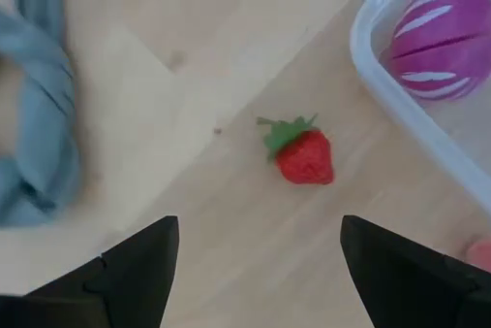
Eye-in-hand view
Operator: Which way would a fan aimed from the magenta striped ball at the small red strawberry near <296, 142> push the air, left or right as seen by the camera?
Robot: Left.
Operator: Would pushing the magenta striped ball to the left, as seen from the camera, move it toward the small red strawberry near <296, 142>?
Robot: Yes.
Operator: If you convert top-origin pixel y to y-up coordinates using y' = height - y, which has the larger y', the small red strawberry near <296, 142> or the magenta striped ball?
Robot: The magenta striped ball.
